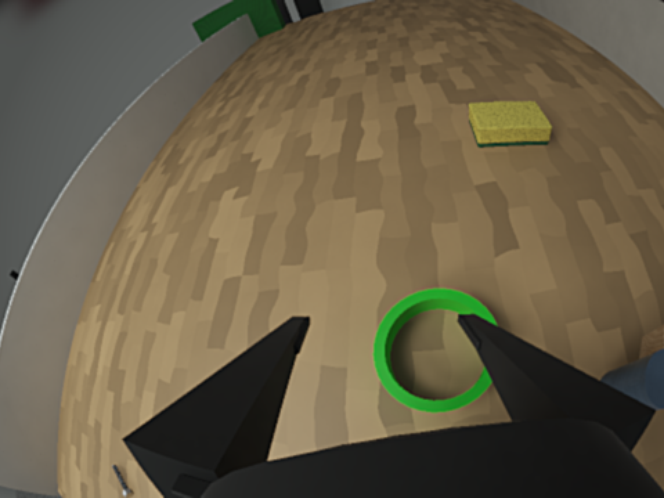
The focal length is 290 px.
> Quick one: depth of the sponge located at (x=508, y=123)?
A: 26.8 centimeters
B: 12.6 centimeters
A
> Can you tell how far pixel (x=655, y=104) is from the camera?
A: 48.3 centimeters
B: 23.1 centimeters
B
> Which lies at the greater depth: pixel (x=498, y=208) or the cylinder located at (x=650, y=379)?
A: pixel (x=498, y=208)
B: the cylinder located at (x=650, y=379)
A
